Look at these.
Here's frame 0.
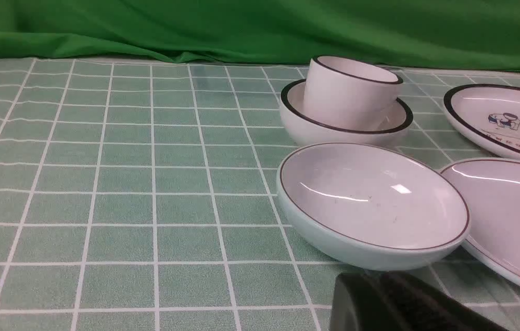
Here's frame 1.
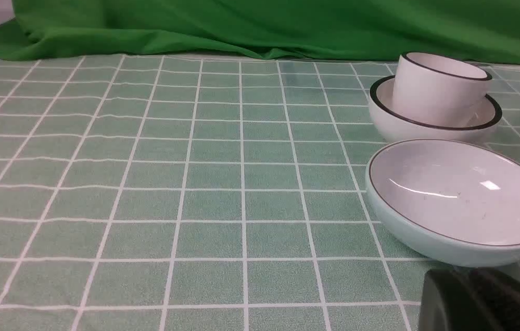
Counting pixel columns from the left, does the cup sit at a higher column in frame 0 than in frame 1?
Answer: No
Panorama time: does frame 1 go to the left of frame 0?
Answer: Yes
